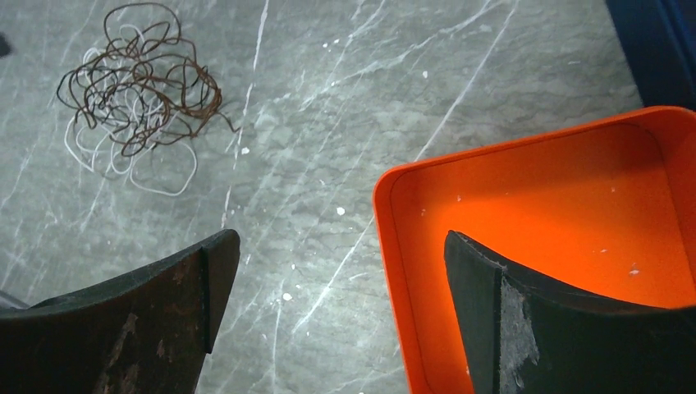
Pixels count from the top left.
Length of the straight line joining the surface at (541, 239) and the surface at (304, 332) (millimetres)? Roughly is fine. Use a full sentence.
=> distance from the surface at (541, 239) to the surface at (304, 332) is roughly 210 mm
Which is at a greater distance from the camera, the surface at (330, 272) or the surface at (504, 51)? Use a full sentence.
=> Ranking the surface at (330, 272) and the surface at (504, 51) by depth, the farther comes out as the surface at (330, 272).
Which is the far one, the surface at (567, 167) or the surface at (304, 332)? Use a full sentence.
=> In this photo, of the surface at (567, 167) and the surface at (304, 332), the more distant one is the surface at (304, 332).
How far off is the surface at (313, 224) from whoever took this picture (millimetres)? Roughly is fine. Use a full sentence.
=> From the lens, the surface at (313, 224) is about 315 mm away.
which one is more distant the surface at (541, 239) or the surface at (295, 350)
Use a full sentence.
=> Comparing the surface at (295, 350) and the surface at (541, 239), the more distant object is the surface at (295, 350).
